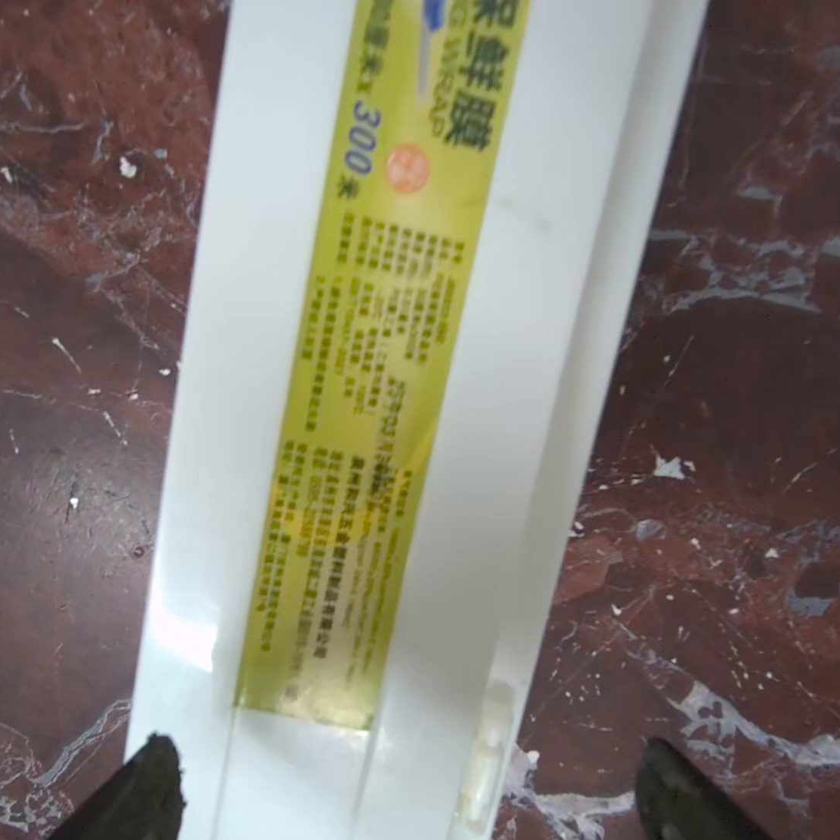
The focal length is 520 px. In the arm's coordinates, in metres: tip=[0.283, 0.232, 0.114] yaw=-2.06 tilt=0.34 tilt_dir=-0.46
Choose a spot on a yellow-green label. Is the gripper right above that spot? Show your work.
Yellow-green label: pixel (432, 52)
Going straight down, the gripper lands at: (409, 697)
Gap right in the image ≈ 0.004 m
Gap up in the image ≈ 0.121 m
Image right, in the arm's axes = (cos(yaw), sin(yaw)) = (cos(-2.06), sin(-2.06)) = (-0.470, -0.883)
Image up, in the arm's axes = (-sin(yaw), cos(yaw)) = (0.883, -0.470)
Move = gap right * image right + gap up * image up = 0.004 * (-0.470, -0.883) + 0.121 * (0.883, -0.470) = (0.105, -0.060) m
Target = tip + move = (0.283, 0.232) + (0.105, -0.060) = (0.388, 0.172) m
Distance to move = sqrt(0.105^2 + (-0.060)^2) = 0.121 m
Lined up (within 0.02 m)? 0.121 >= 0.02, so no
